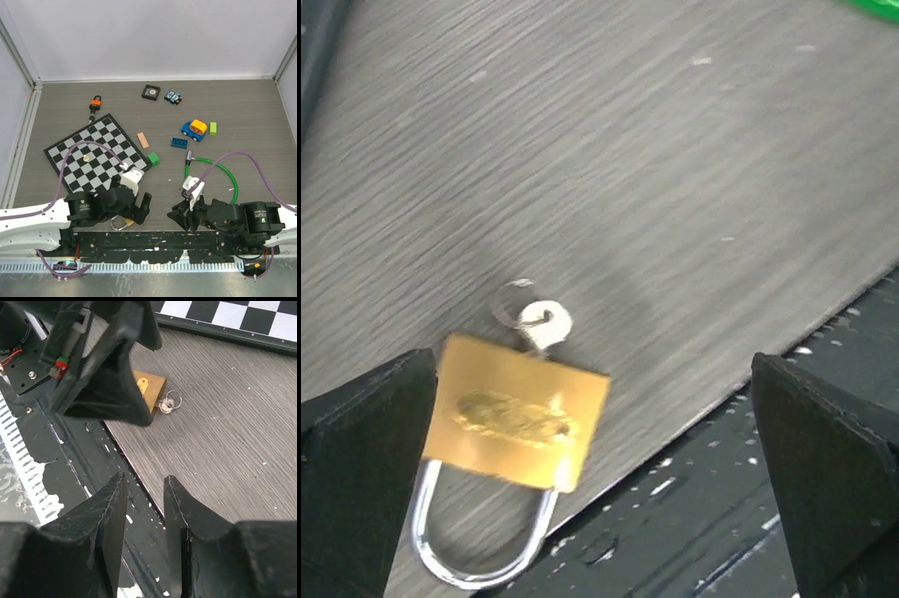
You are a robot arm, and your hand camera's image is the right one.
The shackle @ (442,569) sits 22.1 cm from the camera.
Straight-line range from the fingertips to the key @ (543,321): 7.8 cm.
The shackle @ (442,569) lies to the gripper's left.
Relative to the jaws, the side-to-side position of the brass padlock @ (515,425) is 3.0 cm left.
